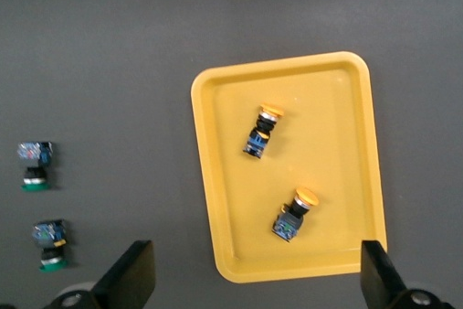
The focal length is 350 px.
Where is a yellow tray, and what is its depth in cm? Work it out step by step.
Position in the image: (288, 167)
Opposite edges: (277, 60), (303, 277)
Size in pixels = sqrt((303 - 277)**2 + (277 - 60)**2) = 219 px
Physical size ~ 33.1 cm
Distance from the camera = focal length * physical size / size in pixels = 350 * 33.1 / 219 = 52.9 cm
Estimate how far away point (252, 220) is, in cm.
56.9
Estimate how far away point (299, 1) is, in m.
0.537
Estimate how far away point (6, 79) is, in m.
0.576
